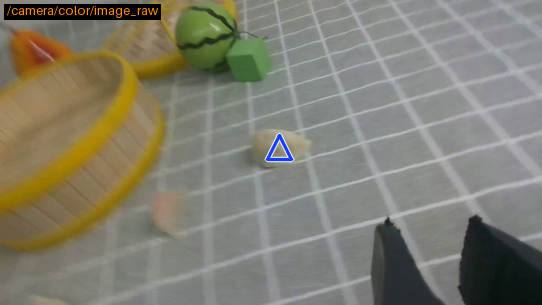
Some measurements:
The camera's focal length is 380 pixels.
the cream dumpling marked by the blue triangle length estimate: 5.2 cm
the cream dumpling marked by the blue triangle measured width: 3.1 cm
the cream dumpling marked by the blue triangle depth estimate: 32.3 cm
